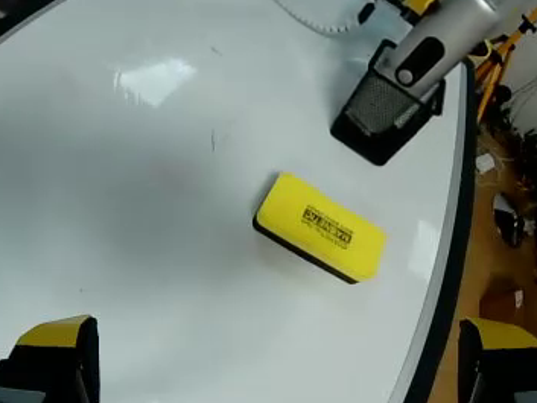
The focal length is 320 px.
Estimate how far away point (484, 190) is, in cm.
166.8
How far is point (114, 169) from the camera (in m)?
0.243
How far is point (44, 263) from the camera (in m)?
0.191
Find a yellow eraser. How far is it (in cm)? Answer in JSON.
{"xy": [321, 227], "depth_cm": 26.7}
